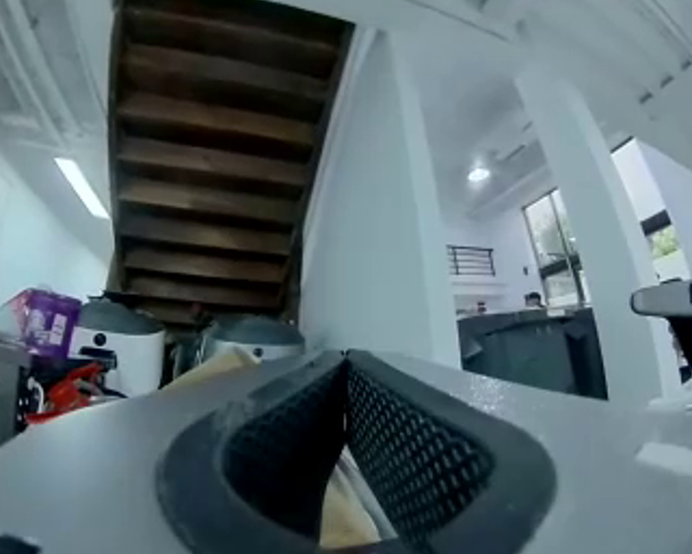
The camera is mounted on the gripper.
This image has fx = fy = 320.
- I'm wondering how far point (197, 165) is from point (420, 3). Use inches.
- ~62.3 inches
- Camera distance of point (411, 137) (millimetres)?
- ~1167 millimetres
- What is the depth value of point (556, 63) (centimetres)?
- ~144.0 centimetres
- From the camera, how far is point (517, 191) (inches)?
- ~260.9 inches
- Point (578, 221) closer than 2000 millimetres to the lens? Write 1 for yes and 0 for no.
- 1
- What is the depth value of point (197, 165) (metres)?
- ~1.829 metres
